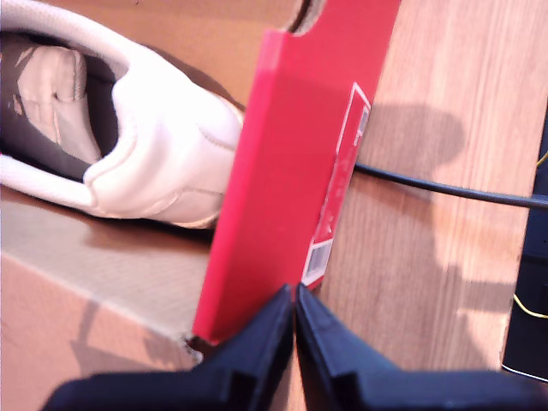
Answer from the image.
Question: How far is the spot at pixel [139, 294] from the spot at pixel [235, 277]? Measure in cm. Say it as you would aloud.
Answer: four centimetres

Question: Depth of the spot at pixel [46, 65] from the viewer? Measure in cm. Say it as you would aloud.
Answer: seventeen centimetres

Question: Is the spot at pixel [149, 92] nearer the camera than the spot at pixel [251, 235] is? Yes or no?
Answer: no

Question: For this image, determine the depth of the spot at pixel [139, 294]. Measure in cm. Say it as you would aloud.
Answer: eleven centimetres

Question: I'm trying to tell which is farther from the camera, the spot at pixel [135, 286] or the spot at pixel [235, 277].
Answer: the spot at pixel [135, 286]

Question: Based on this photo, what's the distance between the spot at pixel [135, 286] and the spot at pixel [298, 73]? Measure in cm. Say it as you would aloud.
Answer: eight centimetres

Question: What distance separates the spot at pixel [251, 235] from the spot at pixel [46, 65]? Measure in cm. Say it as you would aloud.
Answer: fourteen centimetres

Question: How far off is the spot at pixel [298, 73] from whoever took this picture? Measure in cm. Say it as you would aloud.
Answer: nine centimetres

